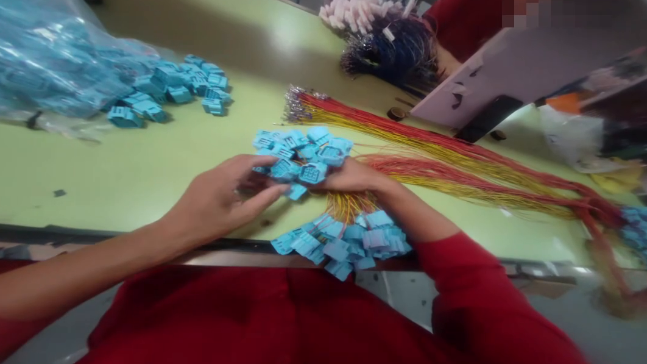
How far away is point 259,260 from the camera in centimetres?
27.9

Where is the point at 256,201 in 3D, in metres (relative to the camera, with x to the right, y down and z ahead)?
(-0.071, 0.026, 0.218)

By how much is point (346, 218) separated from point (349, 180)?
3.39 inches

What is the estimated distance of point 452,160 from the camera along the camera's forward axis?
1.510 ft

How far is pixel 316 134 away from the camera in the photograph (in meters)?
0.255

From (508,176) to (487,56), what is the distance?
1.323ft

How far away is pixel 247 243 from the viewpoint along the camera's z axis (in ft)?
0.914

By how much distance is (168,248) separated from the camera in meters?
0.187

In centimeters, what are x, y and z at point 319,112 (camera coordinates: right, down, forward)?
(-0.8, -19.3, 39.1)

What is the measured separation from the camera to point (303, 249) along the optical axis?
0.235m

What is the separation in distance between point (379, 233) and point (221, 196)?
0.610 feet

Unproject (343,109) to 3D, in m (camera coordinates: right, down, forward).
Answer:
(0.047, -0.216, 0.419)

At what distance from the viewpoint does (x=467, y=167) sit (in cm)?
46.5

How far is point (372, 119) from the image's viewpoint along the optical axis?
0.427 m

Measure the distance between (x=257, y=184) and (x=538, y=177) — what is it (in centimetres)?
79.3

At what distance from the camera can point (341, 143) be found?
24.0 centimetres

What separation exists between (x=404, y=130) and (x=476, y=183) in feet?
0.828

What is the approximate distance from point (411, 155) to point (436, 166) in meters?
0.071
